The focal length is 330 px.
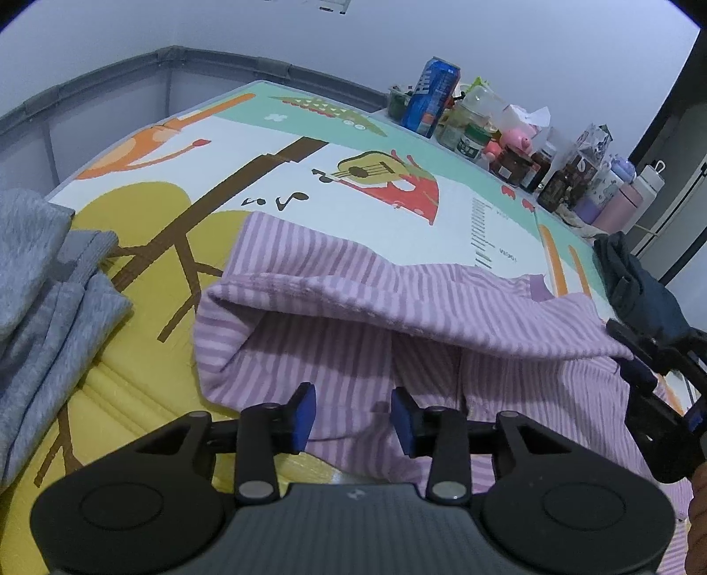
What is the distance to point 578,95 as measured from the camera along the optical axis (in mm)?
830

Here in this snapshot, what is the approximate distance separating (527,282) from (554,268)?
0.157 metres

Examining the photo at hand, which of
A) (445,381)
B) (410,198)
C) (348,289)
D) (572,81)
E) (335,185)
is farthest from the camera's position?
(572,81)

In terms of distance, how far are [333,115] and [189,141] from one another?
0.876 ft

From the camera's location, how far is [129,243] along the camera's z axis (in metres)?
0.206

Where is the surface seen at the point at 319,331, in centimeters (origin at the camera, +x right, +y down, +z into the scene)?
(-1.8, 1.0, 17.3)

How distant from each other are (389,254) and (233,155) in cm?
20.8

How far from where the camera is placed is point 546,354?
15.6 cm

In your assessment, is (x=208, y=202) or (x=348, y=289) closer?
(x=348, y=289)

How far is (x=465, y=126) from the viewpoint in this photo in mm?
536

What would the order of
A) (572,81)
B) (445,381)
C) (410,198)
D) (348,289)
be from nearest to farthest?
1. (348,289)
2. (445,381)
3. (410,198)
4. (572,81)

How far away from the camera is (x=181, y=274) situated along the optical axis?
19.9 centimetres

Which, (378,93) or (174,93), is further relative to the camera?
(174,93)

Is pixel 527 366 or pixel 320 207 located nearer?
pixel 527 366

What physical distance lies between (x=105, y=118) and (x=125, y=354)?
1.539 metres

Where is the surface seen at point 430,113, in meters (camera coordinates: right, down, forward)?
(0.138, -0.358, 0.509)

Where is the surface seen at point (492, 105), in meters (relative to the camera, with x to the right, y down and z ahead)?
(0.296, -0.441, 0.562)

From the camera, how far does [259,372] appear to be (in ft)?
0.517

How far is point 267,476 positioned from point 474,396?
0.156 meters

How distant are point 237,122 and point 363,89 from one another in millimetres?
932

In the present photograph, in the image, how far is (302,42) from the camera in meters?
1.014

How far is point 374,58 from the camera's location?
3.294 feet

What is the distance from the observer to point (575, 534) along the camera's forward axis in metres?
0.038
